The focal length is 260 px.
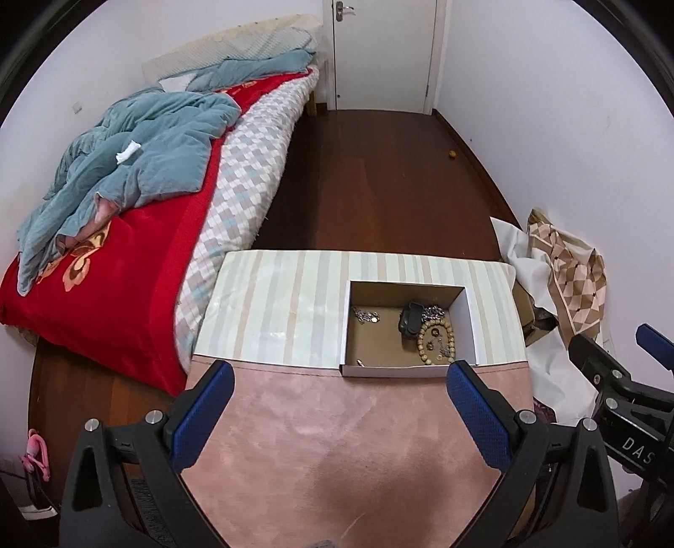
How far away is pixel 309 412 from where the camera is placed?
1.077ft

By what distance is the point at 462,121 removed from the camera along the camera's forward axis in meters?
1.411

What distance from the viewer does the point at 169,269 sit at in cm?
38.7

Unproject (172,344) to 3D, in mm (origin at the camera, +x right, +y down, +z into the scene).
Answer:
(-277, 96, 359)

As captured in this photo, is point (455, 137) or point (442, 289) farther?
point (455, 137)

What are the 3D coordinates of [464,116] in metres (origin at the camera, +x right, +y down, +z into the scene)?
(0.878, -1.191, 1.370)

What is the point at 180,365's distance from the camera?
14.85 inches

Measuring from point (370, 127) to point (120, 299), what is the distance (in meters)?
1.911

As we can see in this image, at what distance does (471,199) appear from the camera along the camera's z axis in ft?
4.033

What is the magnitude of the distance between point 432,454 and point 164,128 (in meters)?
1.093

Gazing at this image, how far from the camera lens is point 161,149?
1.638 ft

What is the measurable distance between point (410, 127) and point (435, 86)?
1.807 feet

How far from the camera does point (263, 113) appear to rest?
797mm

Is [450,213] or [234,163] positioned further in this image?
[450,213]

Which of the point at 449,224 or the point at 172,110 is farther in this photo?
the point at 449,224

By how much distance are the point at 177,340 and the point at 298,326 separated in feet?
0.687

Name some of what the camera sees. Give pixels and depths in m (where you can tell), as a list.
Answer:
- patterned brown bag (568, 269)
- pink cloth (349, 447): 0.301 m
- table (277, 312): 0.410 m
- bed (126, 269): 0.384 m
- rumpled teal quilt (139, 143)
- open cardboard box (406, 371): 0.310 m

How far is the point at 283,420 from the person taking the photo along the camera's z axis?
1.053 ft
